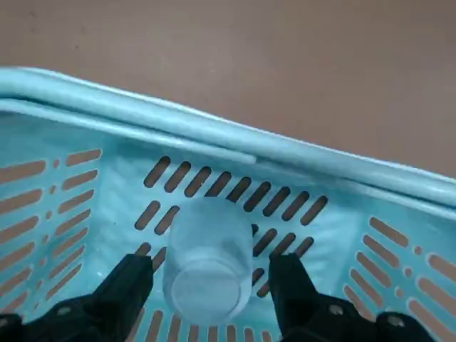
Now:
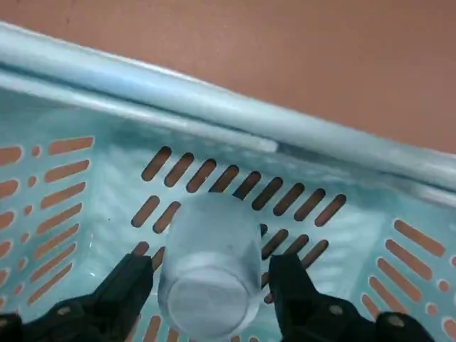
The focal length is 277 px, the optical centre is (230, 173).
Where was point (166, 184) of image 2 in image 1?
[166, 190]
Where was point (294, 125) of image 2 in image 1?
[267, 144]
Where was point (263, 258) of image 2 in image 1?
[255, 255]
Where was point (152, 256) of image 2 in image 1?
[152, 256]
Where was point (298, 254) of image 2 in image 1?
[286, 250]
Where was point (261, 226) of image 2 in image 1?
[253, 226]
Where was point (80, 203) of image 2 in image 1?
[89, 209]
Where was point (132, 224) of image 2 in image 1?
[136, 227]
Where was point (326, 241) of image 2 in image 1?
[311, 238]
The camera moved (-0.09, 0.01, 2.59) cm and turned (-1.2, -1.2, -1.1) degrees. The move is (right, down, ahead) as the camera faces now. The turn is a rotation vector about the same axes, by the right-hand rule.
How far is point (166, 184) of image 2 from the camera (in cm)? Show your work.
Match in image 1: (166, 190)
Lens distortion: small
Without the rotation = (166, 190) rotated by (1.2, 1.2, 1.1) degrees = (172, 183)
Shift in x = 172 - 166 = 6 px, too small to triangulate
Depth ≈ 22.1 cm
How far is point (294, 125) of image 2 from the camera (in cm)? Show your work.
Match in image 1: (267, 144)
Lens distortion: small
Without the rotation = (267, 144) rotated by (1.2, 1.2, 1.1) degrees = (274, 139)
Shift in x = 274 - 294 = -20 px
Pixels from centre = 274 - 230 = 44 px
Depth = (focal length * move right - pixels from centre * move ahead) / shift = (277 * (-0.09) - 44 * 2.59) / (-20) = (-24.93 - 113.96) / (-20) = -138.89 / (-20) = 6.9 cm
